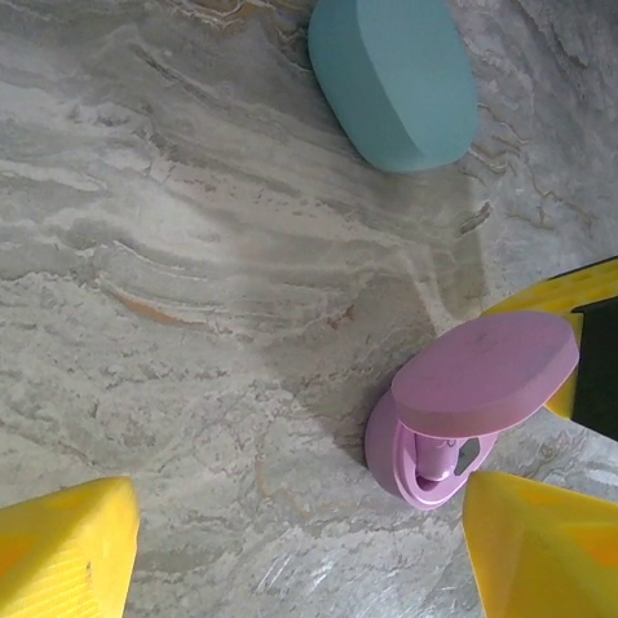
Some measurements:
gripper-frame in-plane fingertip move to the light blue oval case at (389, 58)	1 inch right, then 3 inches up
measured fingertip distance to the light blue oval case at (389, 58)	4 inches
